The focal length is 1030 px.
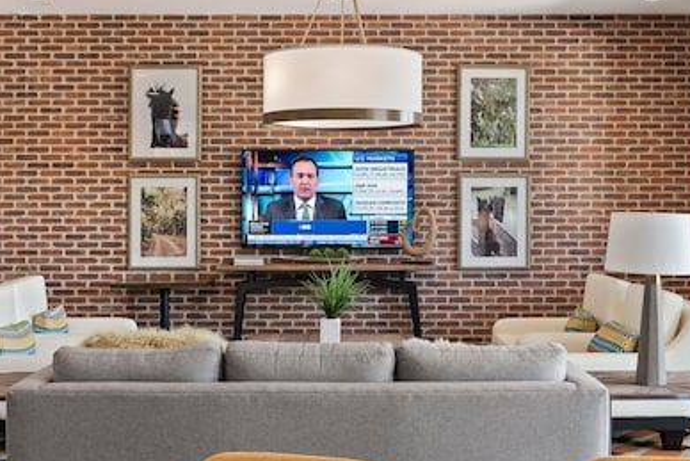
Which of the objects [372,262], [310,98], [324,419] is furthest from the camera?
[372,262]

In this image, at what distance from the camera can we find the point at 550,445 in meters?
3.69

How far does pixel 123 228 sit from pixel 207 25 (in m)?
1.81

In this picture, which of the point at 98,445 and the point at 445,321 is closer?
the point at 98,445

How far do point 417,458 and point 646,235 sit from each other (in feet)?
4.82

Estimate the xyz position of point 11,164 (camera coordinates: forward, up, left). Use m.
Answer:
(8.57, 0.54, 2.75)

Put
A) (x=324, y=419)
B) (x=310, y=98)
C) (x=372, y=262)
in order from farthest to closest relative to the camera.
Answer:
1. (x=372, y=262)
2. (x=310, y=98)
3. (x=324, y=419)

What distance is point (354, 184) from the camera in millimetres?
8438

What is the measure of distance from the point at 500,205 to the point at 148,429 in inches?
208

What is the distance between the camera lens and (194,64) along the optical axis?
27.9ft

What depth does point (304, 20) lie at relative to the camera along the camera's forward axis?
8.44 meters

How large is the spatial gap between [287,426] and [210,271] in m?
4.96

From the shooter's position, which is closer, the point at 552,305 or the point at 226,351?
the point at 226,351

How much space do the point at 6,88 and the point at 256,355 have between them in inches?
218

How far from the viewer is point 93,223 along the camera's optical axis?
857 cm

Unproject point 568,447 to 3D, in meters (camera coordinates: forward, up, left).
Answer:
(3.70, -0.78, -0.80)

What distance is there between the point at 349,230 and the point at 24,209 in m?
2.70

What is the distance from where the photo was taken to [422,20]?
8.49 meters

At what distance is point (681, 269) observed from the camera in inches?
170

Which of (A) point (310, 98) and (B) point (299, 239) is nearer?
(A) point (310, 98)

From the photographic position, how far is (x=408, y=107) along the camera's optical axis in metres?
5.47

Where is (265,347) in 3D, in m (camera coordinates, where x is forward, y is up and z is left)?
(3.92, -0.45, 0.30)

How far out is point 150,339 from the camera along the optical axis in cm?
426
